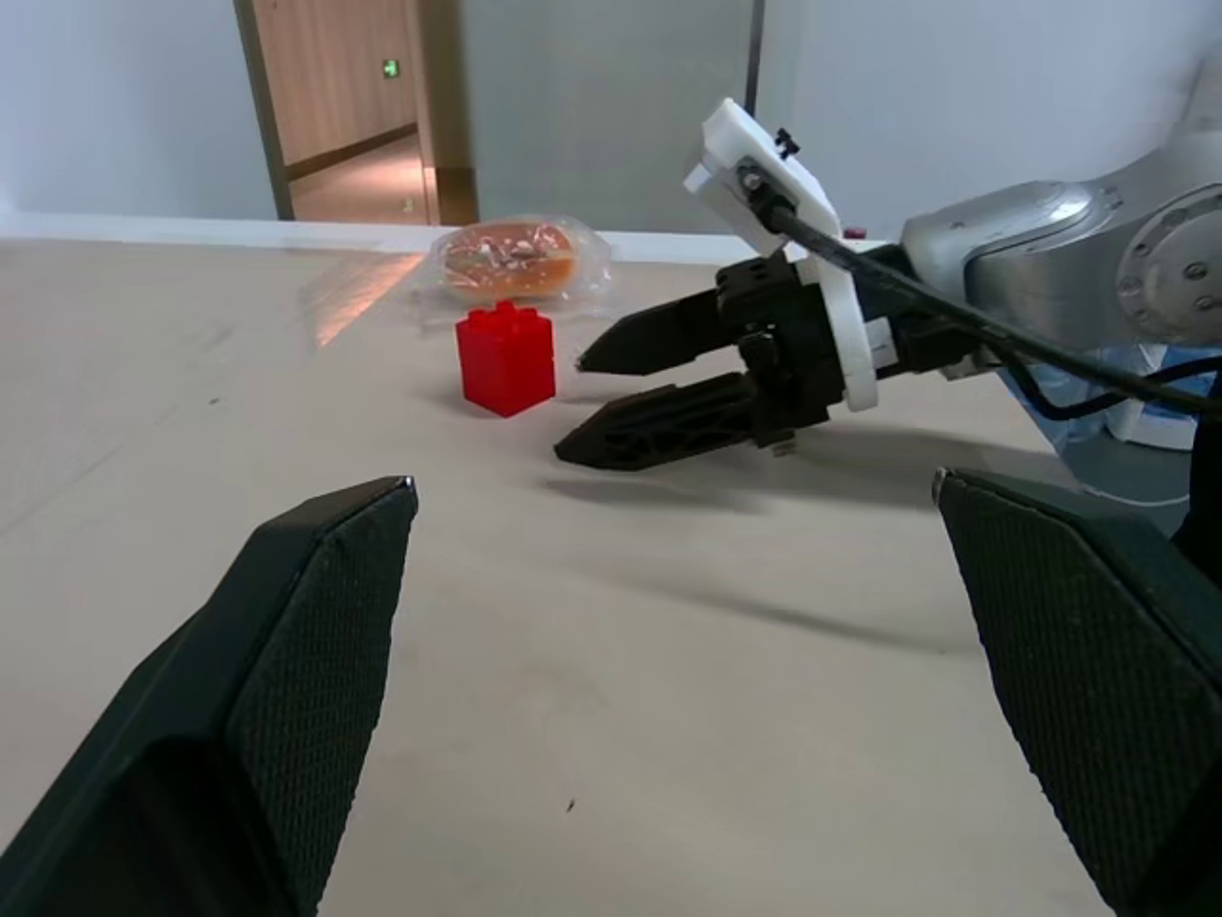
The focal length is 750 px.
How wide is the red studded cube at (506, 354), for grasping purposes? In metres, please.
0.04

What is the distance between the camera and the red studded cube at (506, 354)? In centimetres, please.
32

